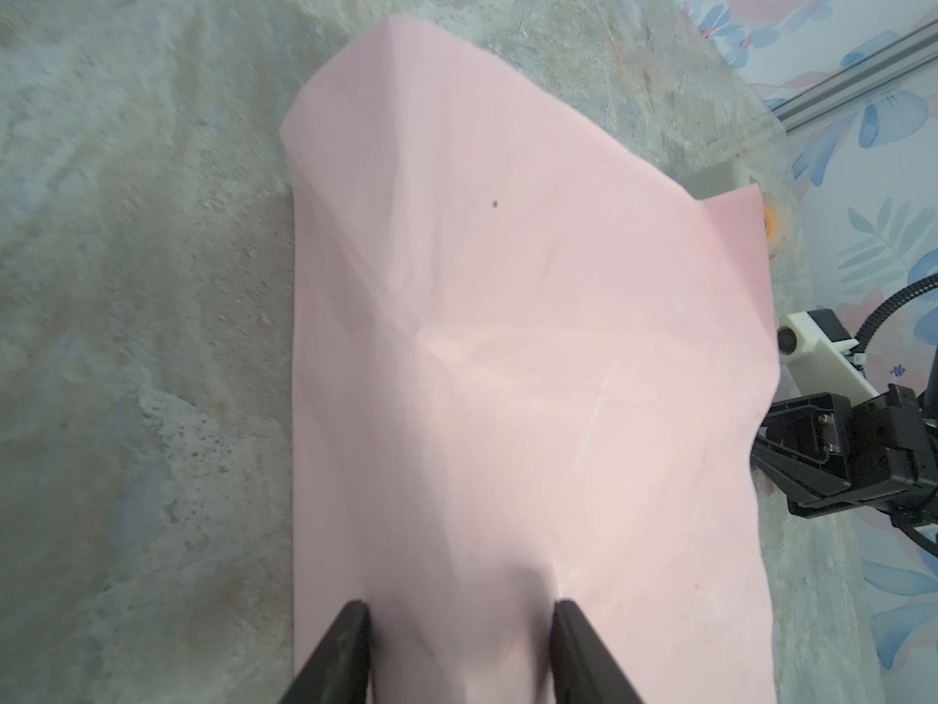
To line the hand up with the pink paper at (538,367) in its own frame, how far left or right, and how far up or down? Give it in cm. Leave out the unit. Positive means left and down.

-1.7, -4.5

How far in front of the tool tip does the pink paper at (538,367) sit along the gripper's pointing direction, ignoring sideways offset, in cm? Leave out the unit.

2.3

